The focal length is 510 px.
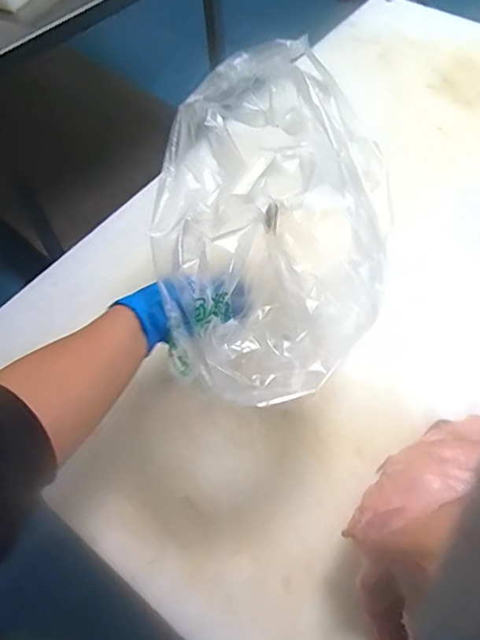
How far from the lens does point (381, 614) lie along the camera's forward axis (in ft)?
1.548

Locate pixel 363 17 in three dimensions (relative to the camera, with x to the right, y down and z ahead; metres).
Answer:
(0.282, -0.692, 1.165)

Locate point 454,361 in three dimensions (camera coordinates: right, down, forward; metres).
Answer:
(0.282, 0.054, 0.669)

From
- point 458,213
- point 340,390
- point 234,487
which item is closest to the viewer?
point 234,487

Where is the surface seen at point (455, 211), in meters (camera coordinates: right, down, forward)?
(0.338, -0.170, 0.800)

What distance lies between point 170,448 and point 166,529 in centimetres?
9.4

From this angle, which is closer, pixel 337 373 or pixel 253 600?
pixel 253 600

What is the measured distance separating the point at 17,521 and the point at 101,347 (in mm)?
172

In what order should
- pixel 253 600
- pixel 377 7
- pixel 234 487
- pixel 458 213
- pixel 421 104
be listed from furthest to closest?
pixel 377 7
pixel 421 104
pixel 458 213
pixel 234 487
pixel 253 600

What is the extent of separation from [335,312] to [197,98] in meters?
0.300

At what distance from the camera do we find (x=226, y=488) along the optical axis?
592 mm

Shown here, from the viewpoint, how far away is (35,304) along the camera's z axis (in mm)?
759

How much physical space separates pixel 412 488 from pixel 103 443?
359mm

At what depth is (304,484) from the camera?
22.78 inches

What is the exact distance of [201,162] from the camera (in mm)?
609

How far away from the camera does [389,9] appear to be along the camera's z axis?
1.184 meters

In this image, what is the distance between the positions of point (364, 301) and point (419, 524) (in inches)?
8.23

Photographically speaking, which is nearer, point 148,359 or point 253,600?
point 253,600

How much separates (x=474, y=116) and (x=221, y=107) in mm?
563

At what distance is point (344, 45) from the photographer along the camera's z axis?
3.559 ft

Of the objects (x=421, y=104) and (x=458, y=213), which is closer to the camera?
(x=458, y=213)

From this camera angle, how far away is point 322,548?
534 millimetres

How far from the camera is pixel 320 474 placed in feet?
1.913
